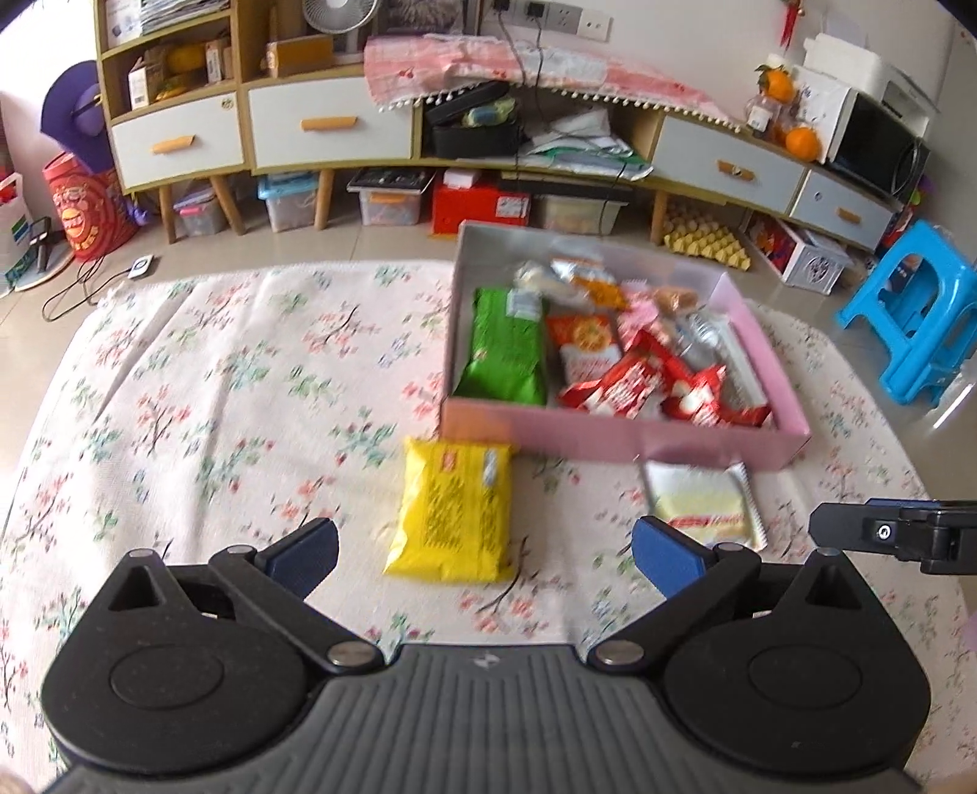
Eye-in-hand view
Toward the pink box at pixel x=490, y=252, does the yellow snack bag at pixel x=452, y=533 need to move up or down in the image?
up
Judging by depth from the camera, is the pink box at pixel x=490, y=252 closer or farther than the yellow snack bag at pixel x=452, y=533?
farther
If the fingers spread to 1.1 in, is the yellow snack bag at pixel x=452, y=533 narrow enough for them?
no
